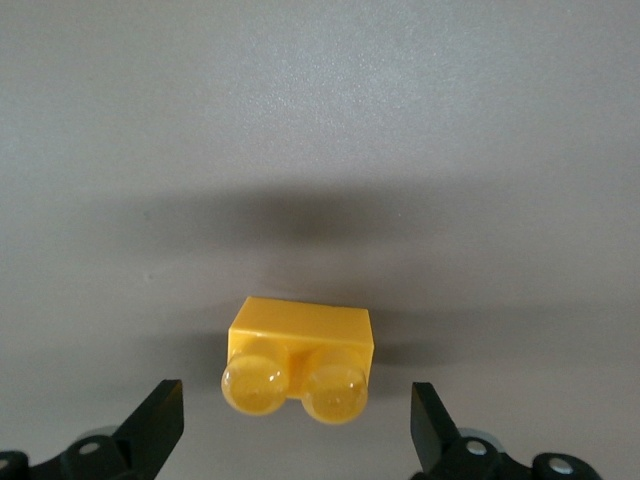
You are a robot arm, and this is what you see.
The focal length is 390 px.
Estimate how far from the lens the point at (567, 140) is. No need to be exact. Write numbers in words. one hundred seventy-six millimetres
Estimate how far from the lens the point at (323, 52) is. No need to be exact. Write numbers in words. one hundred sixty-nine millimetres
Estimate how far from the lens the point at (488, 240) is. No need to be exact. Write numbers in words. one hundred eighty-eight millimetres
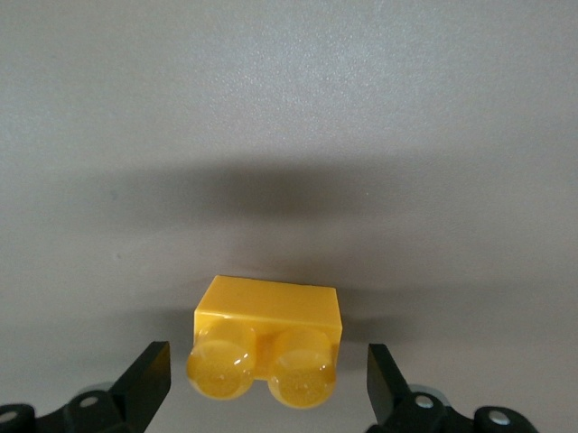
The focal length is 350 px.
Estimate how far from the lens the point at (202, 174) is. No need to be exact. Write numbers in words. one hundred sixty-five millimetres
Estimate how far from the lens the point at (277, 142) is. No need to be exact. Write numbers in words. one hundred sixty-one millimetres
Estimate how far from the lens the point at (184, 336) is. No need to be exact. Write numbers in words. one hundred eighty-six millimetres
